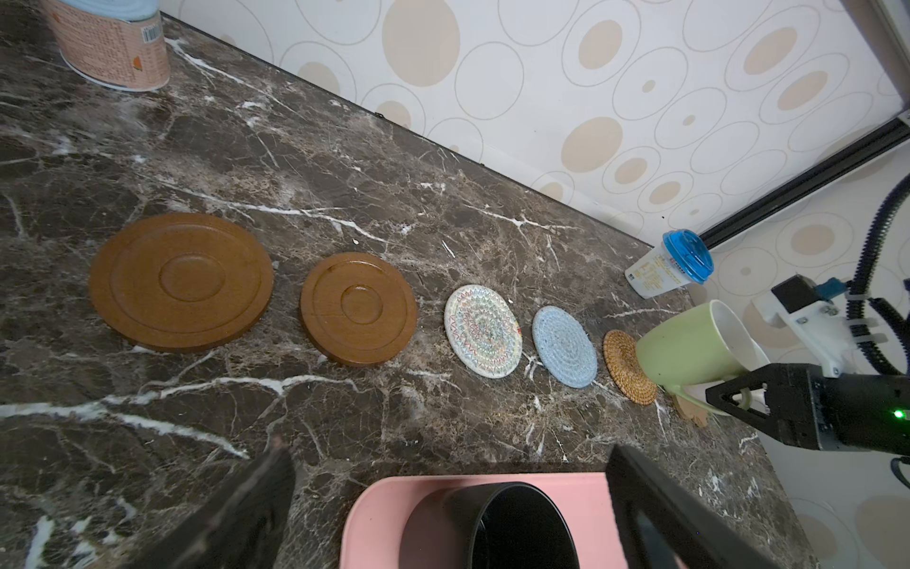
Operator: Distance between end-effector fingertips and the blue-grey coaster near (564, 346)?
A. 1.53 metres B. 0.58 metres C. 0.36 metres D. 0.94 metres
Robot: C
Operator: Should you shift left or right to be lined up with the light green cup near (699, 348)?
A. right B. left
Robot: A
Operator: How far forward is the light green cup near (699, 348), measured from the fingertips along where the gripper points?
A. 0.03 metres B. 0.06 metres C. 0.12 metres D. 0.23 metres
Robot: D
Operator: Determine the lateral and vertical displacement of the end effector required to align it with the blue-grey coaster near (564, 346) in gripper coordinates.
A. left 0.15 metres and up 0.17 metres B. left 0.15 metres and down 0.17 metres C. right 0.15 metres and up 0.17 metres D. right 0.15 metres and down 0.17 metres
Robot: D
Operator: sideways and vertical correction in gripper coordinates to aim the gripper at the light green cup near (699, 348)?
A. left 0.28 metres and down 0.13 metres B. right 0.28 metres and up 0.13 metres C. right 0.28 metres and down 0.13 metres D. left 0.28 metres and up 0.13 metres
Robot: C
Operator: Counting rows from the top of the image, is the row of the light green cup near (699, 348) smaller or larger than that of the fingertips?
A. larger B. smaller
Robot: B
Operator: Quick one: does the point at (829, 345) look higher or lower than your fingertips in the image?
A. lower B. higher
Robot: B
